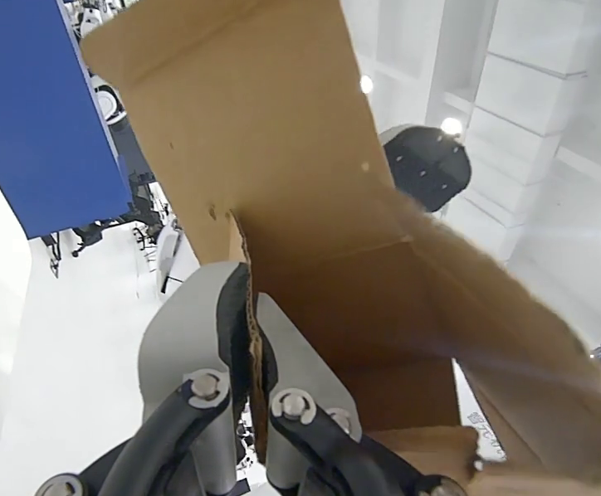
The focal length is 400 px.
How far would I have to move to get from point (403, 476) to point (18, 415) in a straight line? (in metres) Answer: 2.284
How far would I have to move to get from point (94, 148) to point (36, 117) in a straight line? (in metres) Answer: 0.151
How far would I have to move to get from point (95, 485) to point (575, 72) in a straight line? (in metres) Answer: 4.666
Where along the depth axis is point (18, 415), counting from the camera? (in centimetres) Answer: 170.0
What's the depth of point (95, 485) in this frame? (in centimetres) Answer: 6.7
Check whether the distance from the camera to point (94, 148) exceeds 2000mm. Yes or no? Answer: no
